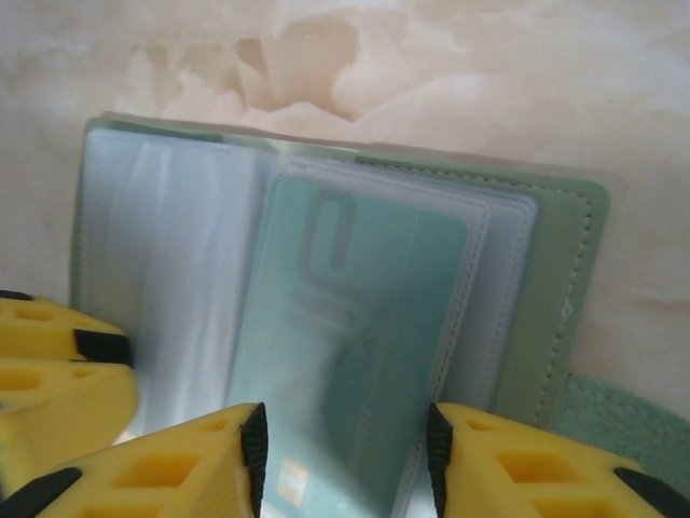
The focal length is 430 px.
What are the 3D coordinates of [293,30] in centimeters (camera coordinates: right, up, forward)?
(-1.4, 6.5, 11.8)

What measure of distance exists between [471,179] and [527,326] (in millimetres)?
36

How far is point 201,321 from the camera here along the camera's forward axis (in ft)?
0.41

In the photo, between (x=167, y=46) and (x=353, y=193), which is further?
(x=167, y=46)

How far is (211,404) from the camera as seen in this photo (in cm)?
12.4

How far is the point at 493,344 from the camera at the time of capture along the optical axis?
9.6 centimetres

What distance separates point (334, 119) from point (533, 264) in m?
0.06

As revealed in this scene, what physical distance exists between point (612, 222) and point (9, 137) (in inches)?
8.39

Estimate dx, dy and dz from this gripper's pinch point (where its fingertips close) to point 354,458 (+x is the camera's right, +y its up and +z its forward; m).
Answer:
(0.002, -0.011, 0.008)

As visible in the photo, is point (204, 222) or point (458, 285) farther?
point (204, 222)

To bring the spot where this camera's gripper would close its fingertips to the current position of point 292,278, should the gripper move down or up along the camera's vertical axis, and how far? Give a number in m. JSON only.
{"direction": "up", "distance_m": 0.031}

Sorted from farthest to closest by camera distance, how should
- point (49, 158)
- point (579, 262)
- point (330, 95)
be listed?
1. point (49, 158)
2. point (330, 95)
3. point (579, 262)

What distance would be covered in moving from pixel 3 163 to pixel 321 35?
147 millimetres

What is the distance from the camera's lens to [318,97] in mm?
116

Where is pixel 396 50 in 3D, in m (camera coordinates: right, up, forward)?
(0.013, 0.054, 0.107)

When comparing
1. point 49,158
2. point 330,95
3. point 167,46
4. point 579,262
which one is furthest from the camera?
point 49,158

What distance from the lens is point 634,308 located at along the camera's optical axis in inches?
3.53

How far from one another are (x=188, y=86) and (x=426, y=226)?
91 millimetres

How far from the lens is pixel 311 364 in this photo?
105 mm

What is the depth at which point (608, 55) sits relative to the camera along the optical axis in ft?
0.29

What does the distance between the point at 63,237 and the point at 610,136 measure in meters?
0.18

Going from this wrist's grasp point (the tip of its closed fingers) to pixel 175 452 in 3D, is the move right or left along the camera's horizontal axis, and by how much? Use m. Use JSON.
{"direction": "left", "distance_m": 0.029}

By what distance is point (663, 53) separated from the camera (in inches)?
3.37

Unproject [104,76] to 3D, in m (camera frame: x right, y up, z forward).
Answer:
(-0.085, 0.066, 0.147)

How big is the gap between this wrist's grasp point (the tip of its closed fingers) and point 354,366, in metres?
0.01

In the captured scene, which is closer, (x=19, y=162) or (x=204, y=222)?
(x=204, y=222)

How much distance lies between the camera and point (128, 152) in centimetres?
14.0
